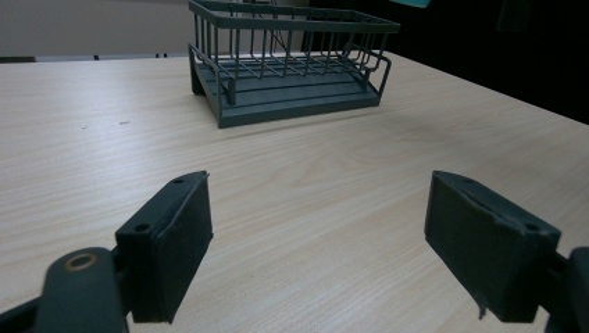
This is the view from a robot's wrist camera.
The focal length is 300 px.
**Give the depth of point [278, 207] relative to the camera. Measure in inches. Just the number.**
8.9

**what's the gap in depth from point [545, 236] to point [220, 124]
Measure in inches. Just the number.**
9.7

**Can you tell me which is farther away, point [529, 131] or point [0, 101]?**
point [529, 131]

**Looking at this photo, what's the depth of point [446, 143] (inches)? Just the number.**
14.1

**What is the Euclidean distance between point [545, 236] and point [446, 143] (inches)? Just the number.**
12.9

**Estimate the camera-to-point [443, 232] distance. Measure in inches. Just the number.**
3.5

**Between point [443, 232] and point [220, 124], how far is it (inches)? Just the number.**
10.2

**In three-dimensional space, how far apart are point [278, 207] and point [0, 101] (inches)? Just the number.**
11.7

